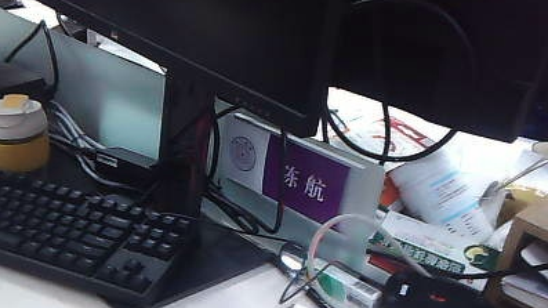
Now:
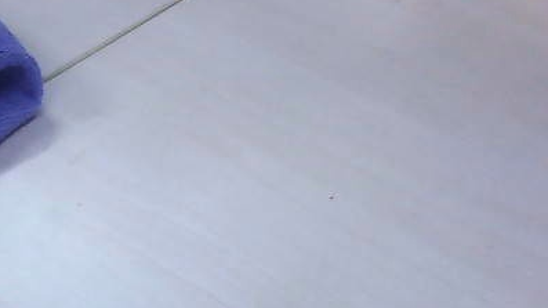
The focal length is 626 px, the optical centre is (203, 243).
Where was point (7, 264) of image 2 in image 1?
out of view
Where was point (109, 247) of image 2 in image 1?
out of view
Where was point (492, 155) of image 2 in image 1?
out of view
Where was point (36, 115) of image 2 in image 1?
out of view
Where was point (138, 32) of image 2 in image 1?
out of view
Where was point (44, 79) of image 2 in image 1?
out of view
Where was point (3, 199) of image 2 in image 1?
out of view
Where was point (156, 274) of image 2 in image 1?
out of view
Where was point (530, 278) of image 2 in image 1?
out of view
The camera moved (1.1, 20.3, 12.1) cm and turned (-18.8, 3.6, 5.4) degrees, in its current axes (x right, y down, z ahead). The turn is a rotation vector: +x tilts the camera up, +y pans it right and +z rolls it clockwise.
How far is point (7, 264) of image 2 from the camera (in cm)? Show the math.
In image 1: out of view, so can't triangulate
Estimated depth ~ 25.6 cm
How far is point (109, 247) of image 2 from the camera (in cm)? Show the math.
In image 1: out of view, so can't triangulate
Estimated depth ~ 26.4 cm
